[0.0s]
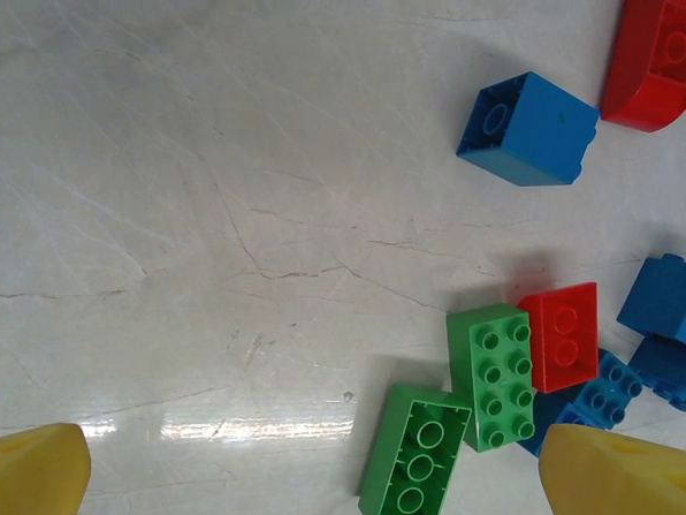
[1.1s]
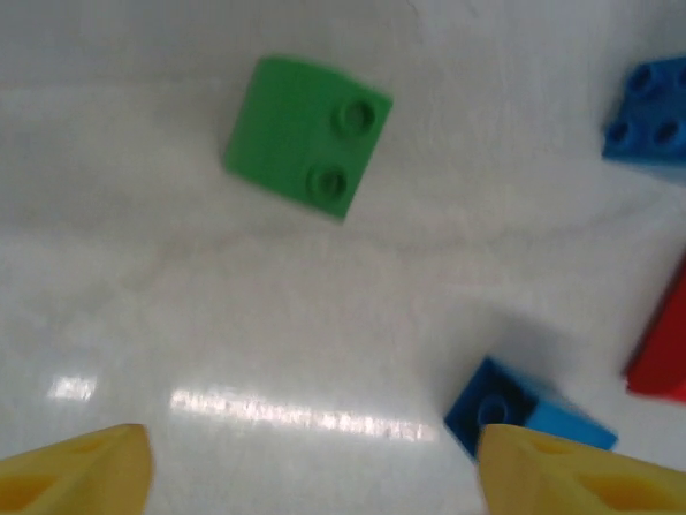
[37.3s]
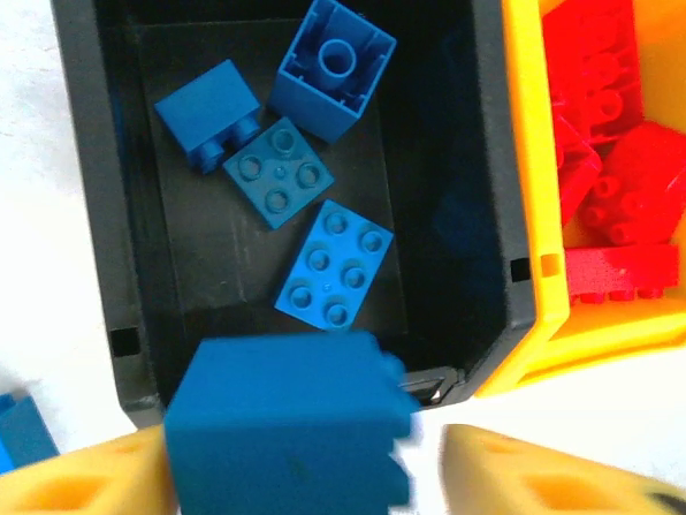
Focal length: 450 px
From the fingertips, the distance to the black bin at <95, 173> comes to 0.08 meters.
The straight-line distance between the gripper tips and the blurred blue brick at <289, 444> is 0.02 meters.
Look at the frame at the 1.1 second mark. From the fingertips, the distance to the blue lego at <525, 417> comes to 0.09 meters.
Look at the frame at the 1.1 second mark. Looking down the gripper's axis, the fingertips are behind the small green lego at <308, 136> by 0.04 meters.
